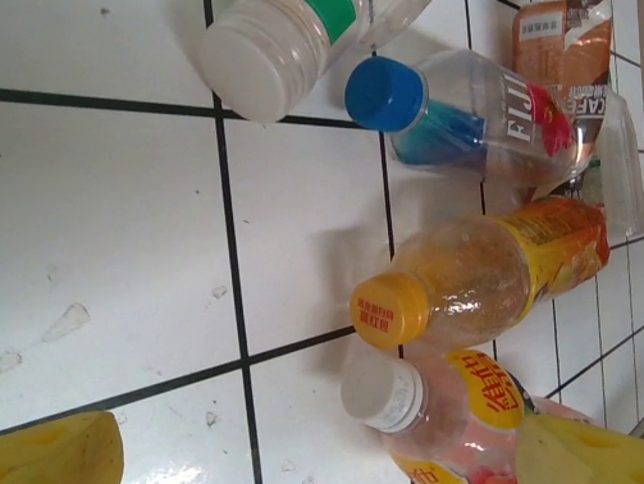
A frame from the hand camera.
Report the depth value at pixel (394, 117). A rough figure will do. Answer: Approximately 9 in.
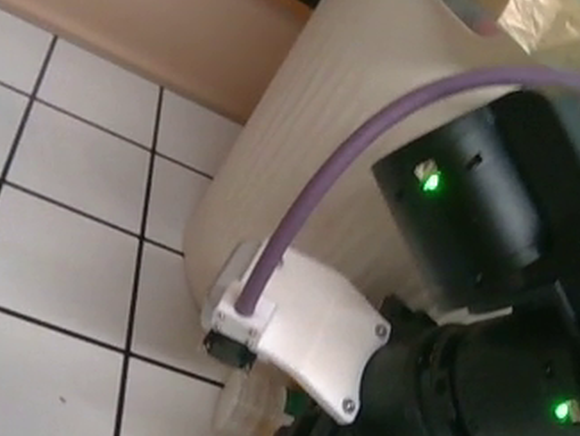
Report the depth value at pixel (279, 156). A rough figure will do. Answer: Approximately 16 in.
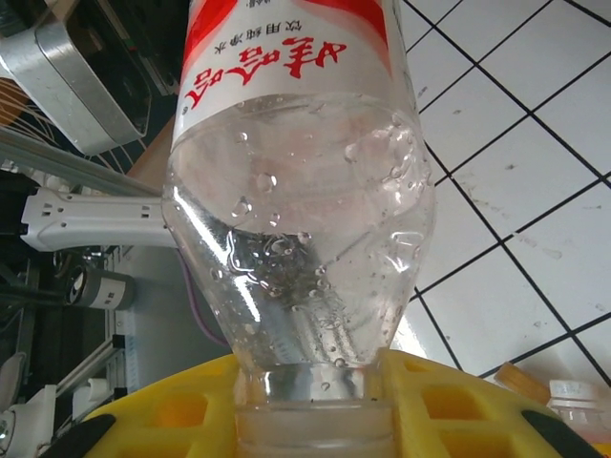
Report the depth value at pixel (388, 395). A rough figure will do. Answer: Approximately 3 in.
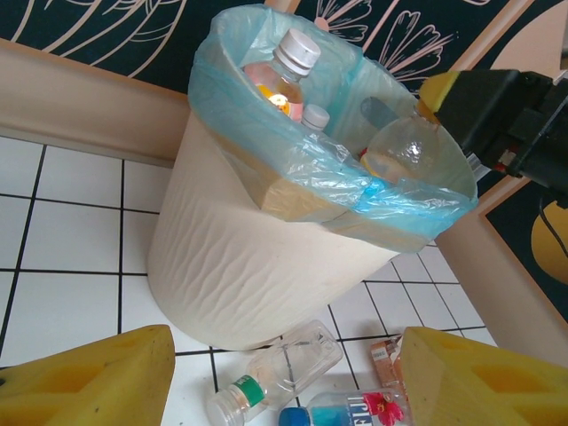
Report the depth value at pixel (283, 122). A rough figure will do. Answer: Approximately 8 in.
